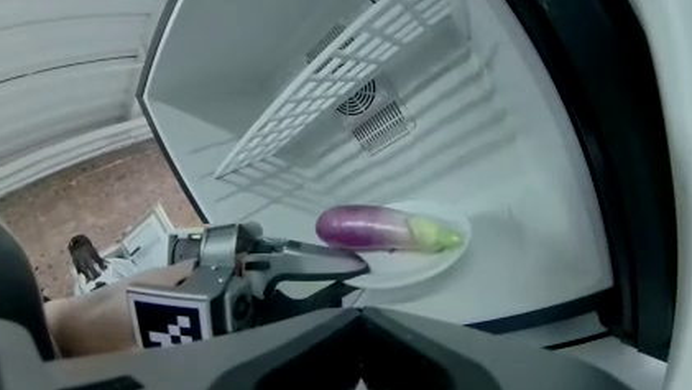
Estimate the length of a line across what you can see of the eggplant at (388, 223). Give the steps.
Real size ≈ 4.0 cm
Edges: (388, 248), (389, 207)
Size in the image = √((389 - 388)² + (248 - 207)²) = 41 px
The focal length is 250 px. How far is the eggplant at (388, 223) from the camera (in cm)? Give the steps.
Depth = focal length · real size / size in the image = 250 · 4.0 / 41 = 24.4 cm
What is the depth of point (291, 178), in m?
0.450
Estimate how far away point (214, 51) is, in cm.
28.6
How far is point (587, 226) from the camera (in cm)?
13.9
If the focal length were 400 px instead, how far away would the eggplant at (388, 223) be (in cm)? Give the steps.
Depth = focal length · real size / size in the image = 400 · 4.0 / 41 = 39.0 cm
